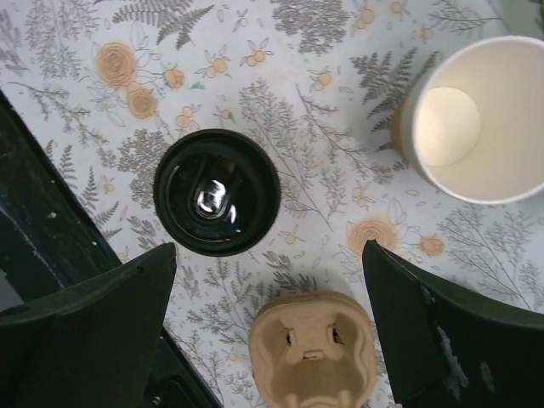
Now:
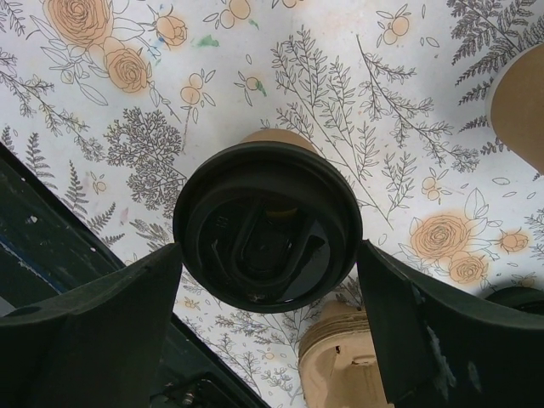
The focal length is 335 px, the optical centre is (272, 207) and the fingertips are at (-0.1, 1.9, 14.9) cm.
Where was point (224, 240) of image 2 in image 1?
[184, 187]
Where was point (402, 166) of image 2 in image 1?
[335, 178]
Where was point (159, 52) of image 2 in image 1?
[164, 91]
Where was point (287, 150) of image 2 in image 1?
[240, 139]
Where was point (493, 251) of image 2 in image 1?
[417, 254]
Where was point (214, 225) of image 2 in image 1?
[179, 179]
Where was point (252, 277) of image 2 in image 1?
[200, 216]
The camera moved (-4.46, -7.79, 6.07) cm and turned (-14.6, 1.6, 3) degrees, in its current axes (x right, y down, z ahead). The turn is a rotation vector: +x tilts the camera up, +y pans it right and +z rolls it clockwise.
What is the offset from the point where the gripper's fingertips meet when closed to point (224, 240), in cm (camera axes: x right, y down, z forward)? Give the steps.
Match in image 1: (184, 187)
Lens distortion: small
Corrected for the turn = (184, 187) rotated by (14.6, -1.6, -3) degrees = (166, 103)
Disparity in y = 103 - 240 = -137 px
Pixels from centre = 103 - 207 = -104 px
Depth = (focal length * move down - pixels from centre * move ahead) / disparity = (335 * (-7.79) - (-104) * 6.07) / (-137) = (-2609.65 - (-631.28)) / (-137) = -1978.37 / (-137) = 14.4 cm
Right of the camera = (x - centre x) * depth / focal length = (224 - 272) * 14.4 / 335 = -2.1 cm
Down from the camera = (y - centre y) * depth / focal length = (240 - 207) * 14.4 / 335 = 1.4 cm
From the fingertips = (right, down, depth) - fingertips = (-2.1, 1.4, 14.4) - (-0.1, 1.9, 14.9) = (-2.0, -0.5, -0.5) cm
Would the fingertips close on that exact spot? yes
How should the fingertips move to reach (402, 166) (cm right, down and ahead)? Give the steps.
Match in image 1: (335, 178)
Lens distortion: small
Corrected for the turn = (335, 178) rotated by (14.6, -1.6, -3) degrees = (325, 85)
Disparity in y = 85 - 166 = -81 px
Pixels from centre = 85 - 207 = -122 px
Depth = (focal length * move down - pixels from centre * move ahead) / disparity = (335 * (-7.79) - (-122) * 6.07) / (-81) = (-2609.65 - (-740.54)) / (-81) = -1869.11 / (-81) = 23.1 cm
Right of the camera = (x - centre x) * depth / focal length = (402 - 272) * 23.1 / 335 = 9.0 cm
Down from the camera = (y - centre y) * depth / focal length = (166 - 207) * 23.1 / 335 = -2.8 cm
From the fingertips = (right, down, depth) - fingertips = (9.0, -2.8, 23.1) - (-0.1, 1.9, 14.9) = (9.1, -4.7, 8.2) cm
Would the fingertips close on that exact spot? no
